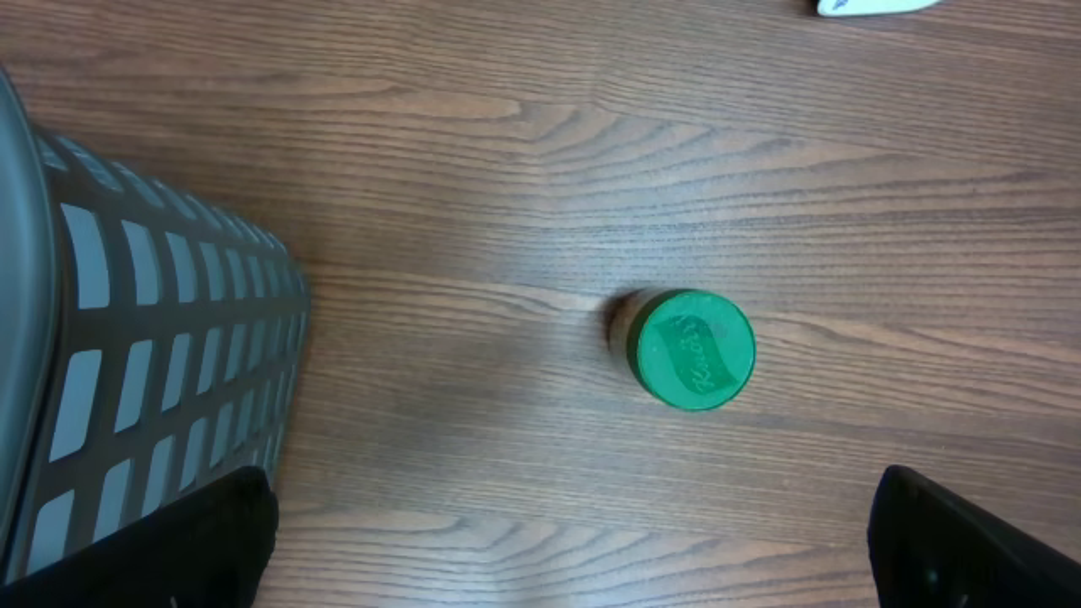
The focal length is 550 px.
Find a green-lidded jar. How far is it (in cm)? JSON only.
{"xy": [681, 335], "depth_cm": 29.3}
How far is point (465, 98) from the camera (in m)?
0.36
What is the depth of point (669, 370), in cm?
29.2
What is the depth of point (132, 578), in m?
0.06
